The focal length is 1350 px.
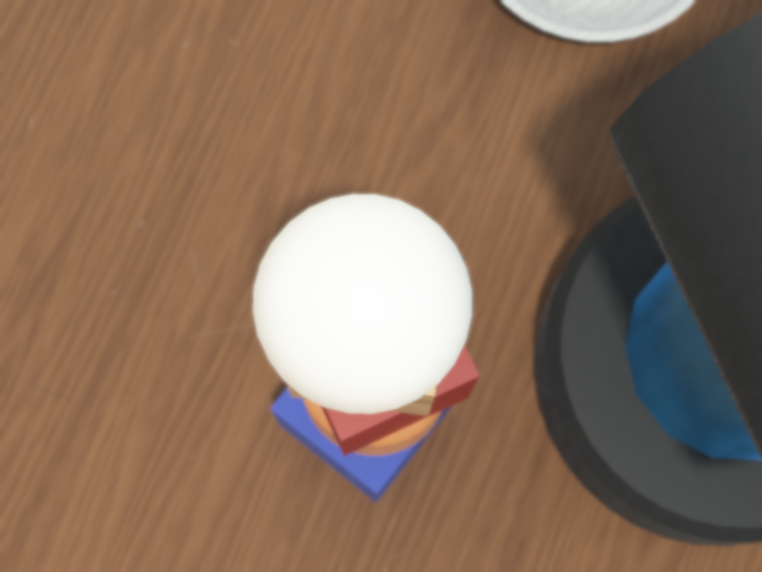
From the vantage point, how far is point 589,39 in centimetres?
42.4

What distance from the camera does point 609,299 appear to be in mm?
388

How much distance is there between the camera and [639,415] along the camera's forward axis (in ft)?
1.249

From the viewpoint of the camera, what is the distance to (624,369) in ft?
1.258

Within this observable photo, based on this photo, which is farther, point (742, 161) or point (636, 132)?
point (636, 132)

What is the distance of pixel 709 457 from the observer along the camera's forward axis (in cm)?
37.8

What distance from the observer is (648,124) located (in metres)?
0.262

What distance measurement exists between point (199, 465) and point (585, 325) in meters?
0.125

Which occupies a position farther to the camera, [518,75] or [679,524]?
[518,75]

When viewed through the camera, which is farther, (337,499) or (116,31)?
(116,31)

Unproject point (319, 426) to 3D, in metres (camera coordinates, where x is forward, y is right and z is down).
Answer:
(0.361, -0.016, 0.038)

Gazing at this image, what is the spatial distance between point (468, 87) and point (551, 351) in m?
0.101

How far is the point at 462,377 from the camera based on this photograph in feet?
1.032

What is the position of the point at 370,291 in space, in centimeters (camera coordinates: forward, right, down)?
(24.2, -0.2, 0.1)

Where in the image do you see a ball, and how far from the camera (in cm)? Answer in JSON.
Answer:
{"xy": [362, 303], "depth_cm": 24.2}

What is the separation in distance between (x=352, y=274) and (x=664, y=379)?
13.4 centimetres

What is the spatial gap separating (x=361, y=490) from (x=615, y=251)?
104 millimetres

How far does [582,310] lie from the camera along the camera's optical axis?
15.25 inches
